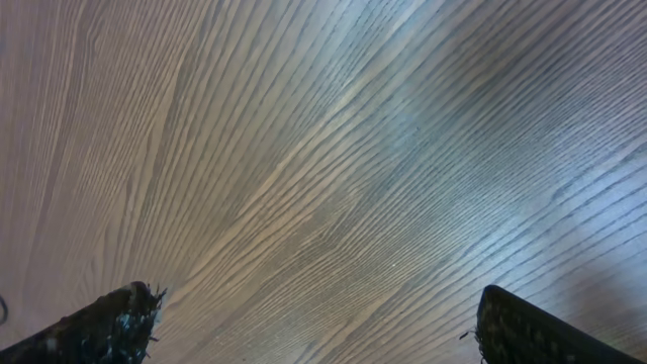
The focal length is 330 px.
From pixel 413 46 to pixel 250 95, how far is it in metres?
0.137

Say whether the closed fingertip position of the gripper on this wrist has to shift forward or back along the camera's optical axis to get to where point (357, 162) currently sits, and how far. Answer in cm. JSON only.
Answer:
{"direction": "forward", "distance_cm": 18.1}

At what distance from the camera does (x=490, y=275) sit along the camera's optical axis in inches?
11.15

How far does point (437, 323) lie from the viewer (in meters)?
0.323

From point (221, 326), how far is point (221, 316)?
0.72 inches

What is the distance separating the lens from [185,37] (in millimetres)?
274

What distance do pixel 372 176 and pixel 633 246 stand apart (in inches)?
7.73

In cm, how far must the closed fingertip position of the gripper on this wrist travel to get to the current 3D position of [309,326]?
31.7

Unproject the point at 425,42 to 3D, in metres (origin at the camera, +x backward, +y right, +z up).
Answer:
(-0.223, 0.071, 0.094)

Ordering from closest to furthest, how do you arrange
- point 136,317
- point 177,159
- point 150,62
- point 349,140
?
point 136,317, point 349,140, point 150,62, point 177,159

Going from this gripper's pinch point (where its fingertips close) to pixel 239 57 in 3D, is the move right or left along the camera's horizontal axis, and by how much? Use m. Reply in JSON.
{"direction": "left", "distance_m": 0.066}

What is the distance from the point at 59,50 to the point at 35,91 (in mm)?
70

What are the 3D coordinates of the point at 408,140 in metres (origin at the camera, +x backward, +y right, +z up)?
(-0.255, 0.069, 0.032)

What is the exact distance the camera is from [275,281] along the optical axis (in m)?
0.367

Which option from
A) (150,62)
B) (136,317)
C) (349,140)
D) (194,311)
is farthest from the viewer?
(194,311)

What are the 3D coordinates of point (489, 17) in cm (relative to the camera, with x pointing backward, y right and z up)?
(-20.6, 10.7, 10.3)

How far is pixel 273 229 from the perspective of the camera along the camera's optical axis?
1.099 ft

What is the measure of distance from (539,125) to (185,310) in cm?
45.4

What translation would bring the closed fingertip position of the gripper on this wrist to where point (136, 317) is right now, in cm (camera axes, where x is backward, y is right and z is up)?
(1.0, -4.8, -0.1)

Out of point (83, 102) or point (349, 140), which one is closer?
point (349, 140)

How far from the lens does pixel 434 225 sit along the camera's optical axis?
0.917ft

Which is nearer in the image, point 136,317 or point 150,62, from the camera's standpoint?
point 136,317

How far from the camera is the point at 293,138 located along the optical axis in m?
0.284

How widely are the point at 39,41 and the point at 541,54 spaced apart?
0.439 m

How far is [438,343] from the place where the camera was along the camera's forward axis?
334mm

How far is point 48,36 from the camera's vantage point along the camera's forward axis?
31.8 centimetres

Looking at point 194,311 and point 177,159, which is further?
point 194,311
